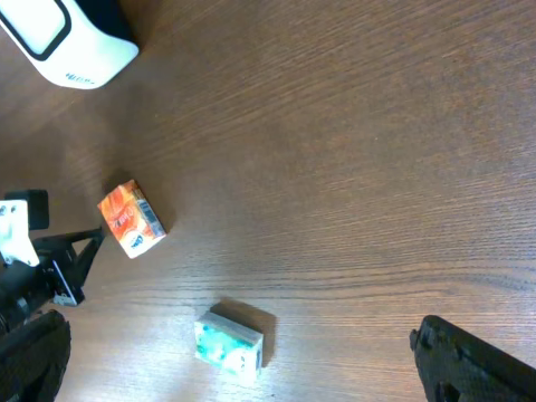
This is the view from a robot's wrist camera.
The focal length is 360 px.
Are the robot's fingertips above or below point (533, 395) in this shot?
above
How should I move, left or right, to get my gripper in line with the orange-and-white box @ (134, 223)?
left
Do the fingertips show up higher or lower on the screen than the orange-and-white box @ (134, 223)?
lower
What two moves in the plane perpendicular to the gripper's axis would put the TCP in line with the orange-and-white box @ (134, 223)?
left: 122mm and down: 122mm
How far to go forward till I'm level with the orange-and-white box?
286mm
